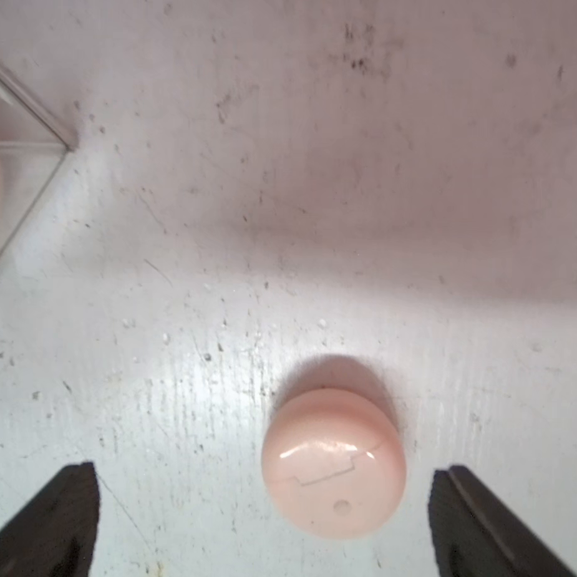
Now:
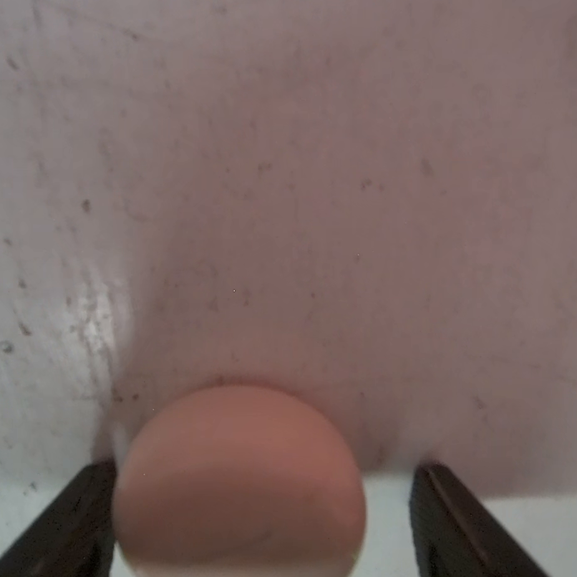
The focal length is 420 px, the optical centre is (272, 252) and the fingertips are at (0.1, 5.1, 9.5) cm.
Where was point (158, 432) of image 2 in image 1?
[283, 413]
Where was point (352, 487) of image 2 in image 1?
[398, 451]
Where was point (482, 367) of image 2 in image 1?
[477, 394]
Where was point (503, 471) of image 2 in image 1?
[493, 467]
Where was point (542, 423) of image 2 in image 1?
[516, 435]
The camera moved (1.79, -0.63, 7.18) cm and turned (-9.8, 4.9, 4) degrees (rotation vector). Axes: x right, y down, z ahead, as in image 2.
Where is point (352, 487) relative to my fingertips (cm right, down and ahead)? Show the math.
Match in image 1: (398, 451)
Lens distortion: small
Without the rotation = (398, 451) rotated by (9.8, -4.9, -4) degrees = (363, 359)
Shift in y = 359 - 487 = -128 px
Pixels from centre = 359 - 252 = 107 px
Depth = (focal length * move down - pixels from centre * move ahead) / shift = (420 * (-0.63) - 107 * 7.18) / (-128) = (-264.6 - 768.26) / (-128) = -1032.86 / (-128) = 8.1 cm
Right of the camera ≈ 1.5 cm
Down from the camera ≈ 4.2 cm
From the fingertips = (right, down, depth) - fingertips = (1.5, 4.2, 8.1) - (0.1, 5.1, 9.5) = (1.4, -0.9, -1.4) cm
Between the fingers? maybe
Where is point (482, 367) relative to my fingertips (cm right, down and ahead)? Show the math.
Match in image 1: (477, 394)
Lens distortion: small, but non-square pixels can throw off triangulation
Depth by eye ≈ 8.4 cm
Right of the camera = (x - centre x) * depth / focal length = (482 - 272) * 8.4 / 420 = 4.2 cm
Down from the camera = (y - centre y) * depth / focal length = (367 - 252) * 8.4 / 420 = 2.3 cm
From the fingertips = (right, down, depth) - fingertips = (4.2, 2.3, 8.4) - (0.1, 5.1, 9.5) = (4.1, -2.8, -1.1) cm
Between the fingers? no
